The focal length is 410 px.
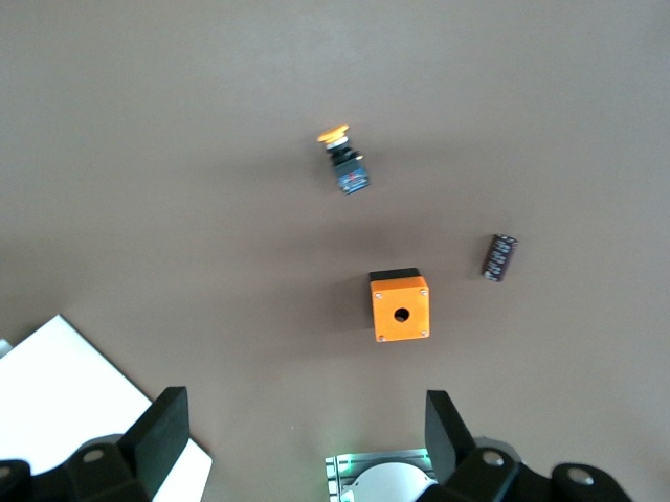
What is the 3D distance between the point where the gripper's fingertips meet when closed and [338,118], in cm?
41.0

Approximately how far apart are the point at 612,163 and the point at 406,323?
345mm

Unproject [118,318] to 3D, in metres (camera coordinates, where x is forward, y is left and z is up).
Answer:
(0.602, 0.327, -0.099)

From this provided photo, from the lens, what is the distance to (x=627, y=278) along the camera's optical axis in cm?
59.2

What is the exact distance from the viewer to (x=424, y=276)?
0.58 meters

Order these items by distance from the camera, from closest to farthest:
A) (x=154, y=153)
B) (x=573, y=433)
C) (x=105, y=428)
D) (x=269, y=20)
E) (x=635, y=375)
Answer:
(x=269, y=20) < (x=154, y=153) < (x=105, y=428) < (x=635, y=375) < (x=573, y=433)

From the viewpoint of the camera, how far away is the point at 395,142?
51.7 cm

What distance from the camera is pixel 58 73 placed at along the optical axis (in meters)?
0.48

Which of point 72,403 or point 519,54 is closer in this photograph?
point 519,54

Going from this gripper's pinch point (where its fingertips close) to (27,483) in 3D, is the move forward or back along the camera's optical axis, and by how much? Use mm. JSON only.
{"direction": "back", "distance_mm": 63}

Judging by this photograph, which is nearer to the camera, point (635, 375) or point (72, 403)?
point (72, 403)

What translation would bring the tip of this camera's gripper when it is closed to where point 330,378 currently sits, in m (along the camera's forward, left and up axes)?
(0.484, 0.001, -0.141)

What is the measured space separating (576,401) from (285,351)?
1.621 ft

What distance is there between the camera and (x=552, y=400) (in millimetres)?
673

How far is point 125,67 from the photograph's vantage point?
1.567ft

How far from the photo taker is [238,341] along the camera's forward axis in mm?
620

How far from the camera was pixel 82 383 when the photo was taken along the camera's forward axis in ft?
1.88

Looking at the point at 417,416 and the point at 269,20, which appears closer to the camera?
the point at 269,20

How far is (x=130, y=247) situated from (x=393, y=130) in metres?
0.39

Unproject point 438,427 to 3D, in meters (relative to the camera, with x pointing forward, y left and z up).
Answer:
(0.128, -0.032, -0.055)

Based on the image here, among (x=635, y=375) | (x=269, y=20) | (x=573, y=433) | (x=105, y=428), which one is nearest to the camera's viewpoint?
(x=269, y=20)

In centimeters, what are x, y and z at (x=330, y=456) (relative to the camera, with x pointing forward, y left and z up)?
(71.0, 1.3, -36.0)

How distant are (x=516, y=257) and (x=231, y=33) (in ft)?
1.55

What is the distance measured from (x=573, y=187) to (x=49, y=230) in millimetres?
714

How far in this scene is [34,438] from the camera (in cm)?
48.4

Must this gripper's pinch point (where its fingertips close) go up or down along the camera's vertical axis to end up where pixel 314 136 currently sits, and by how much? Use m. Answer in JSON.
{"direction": "up", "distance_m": 0.207}
